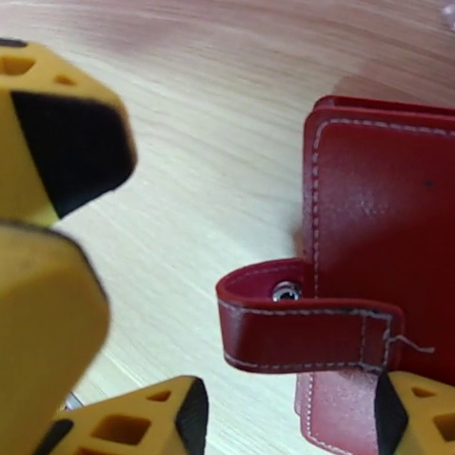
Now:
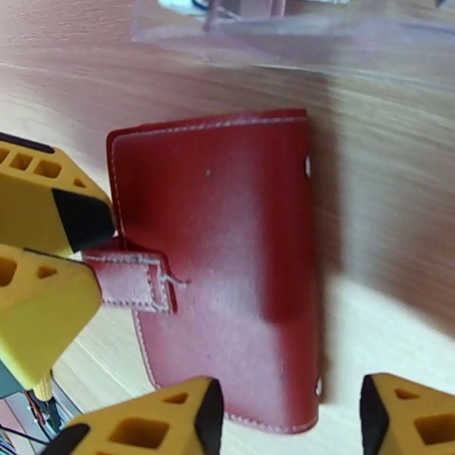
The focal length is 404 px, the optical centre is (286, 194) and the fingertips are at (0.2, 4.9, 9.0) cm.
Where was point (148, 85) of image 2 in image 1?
[316, 42]
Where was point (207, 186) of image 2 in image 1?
out of view
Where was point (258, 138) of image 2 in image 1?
out of view
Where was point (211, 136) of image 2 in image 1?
out of view
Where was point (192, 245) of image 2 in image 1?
out of view
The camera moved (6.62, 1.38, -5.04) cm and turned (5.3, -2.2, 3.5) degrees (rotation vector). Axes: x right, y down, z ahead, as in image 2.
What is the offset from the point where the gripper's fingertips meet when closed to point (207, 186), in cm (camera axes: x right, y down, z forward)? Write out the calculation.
Same point in image 1: out of view, so can't triangulate
Depth ≈ 11.3 cm
Right of the camera = (x - centre x) × depth / focal length = (207 - 286) × 11.3 / 404 = -2.2 cm
Down from the camera = (y - centre y) × depth / focal length = (186 - 194) × 11.3 / 404 = -0.2 cm
From the fingertips = (right, down, depth) - fingertips = (-2.2, -0.2, 11.3) - (0.2, 4.9, 9.0) = (-2.4, -5.1, 2.3) cm
Would closing now pinch that exact spot? no
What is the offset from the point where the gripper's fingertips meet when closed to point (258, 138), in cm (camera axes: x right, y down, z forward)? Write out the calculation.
Same point in image 1: out of view, so can't triangulate
Depth ≈ 10.3 cm
Right of the camera = (x - centre x) × depth / focal length = (258 - 286) × 10.3 / 404 = -0.7 cm
Down from the camera = (y - centre y) × depth / focal length = (138 - 194) × 10.3 / 404 = -1.4 cm
From the fingertips = (right, down, depth) - fingertips = (-0.7, -1.4, 10.3) - (0.2, 4.9, 9.0) = (-0.9, -6.3, 1.3) cm
Would closing now pinch that exact spot? no
